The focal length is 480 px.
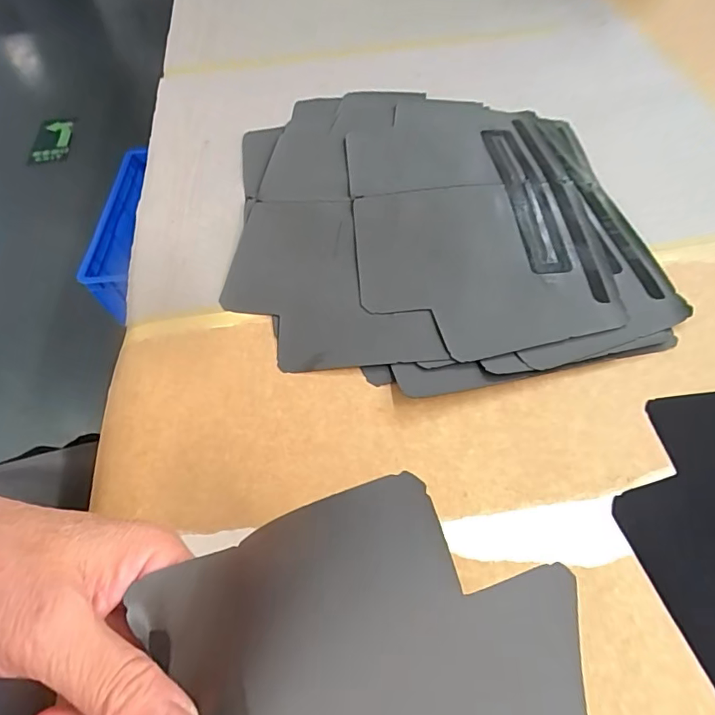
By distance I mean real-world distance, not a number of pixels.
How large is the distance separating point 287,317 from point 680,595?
10.55 inches

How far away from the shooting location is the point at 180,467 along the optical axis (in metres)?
0.280

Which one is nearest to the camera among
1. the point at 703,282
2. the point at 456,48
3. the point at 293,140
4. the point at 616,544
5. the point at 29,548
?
the point at 29,548

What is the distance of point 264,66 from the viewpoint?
519mm

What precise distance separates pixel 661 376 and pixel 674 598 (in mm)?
128

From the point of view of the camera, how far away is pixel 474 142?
1.345ft

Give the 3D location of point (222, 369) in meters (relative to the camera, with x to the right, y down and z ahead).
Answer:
(-0.088, 0.008, 0.314)

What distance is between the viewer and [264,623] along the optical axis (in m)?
0.164

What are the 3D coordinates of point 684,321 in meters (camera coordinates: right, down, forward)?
(0.211, -0.023, 0.312)

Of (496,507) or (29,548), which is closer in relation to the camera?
(29,548)

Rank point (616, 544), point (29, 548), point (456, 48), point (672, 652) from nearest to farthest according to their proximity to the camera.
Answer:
point (29, 548) → point (672, 652) → point (616, 544) → point (456, 48)

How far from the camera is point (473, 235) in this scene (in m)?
0.347

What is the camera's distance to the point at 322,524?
0.545 feet

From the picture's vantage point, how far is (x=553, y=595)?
0.174 metres

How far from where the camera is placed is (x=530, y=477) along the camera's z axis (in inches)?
10.49

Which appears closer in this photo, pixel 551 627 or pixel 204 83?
pixel 551 627

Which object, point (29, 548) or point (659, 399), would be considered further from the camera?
point (659, 399)

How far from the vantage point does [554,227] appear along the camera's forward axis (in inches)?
13.80

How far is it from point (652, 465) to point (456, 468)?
10.7 centimetres

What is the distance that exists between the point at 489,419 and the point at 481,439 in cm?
1.4

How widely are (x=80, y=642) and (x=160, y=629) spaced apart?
0.031m

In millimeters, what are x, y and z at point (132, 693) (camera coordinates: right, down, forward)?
(-71, 107, 153)

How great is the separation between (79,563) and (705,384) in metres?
0.336
